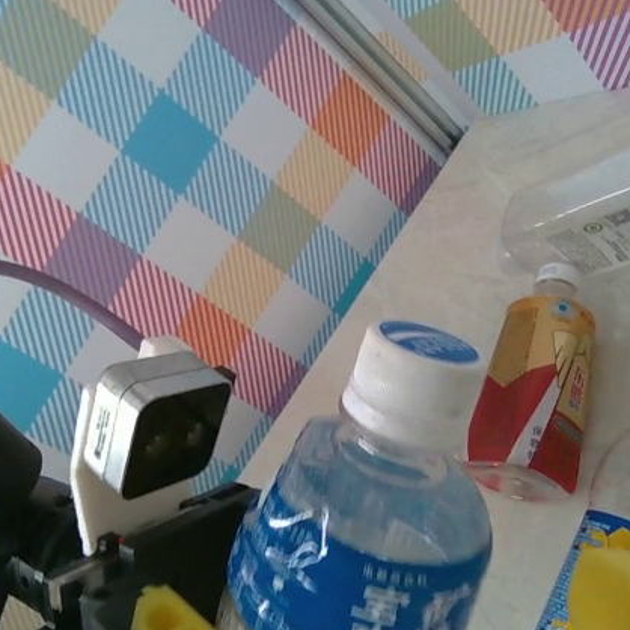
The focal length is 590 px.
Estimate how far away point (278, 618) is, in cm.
14.8
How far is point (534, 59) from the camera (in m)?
0.61
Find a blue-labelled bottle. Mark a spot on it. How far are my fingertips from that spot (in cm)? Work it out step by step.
Where the fingertips would meet: at (272, 582), depth ≈ 9.3 cm
Blue-labelled bottle: at (357, 559), depth ≈ 13.3 cm
Forward = object depth - fingertip depth = 13.3 - 9.3 = 4.0 cm
Right of the fingertips ≈ 2.0 cm
Down from the fingertips ≈ 1.0 cm
Straight-line distance = √(forward² + right² + down²) = √(4.0² + 2.0² + 1.0²) = 4.6 cm
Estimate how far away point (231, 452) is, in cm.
82.5
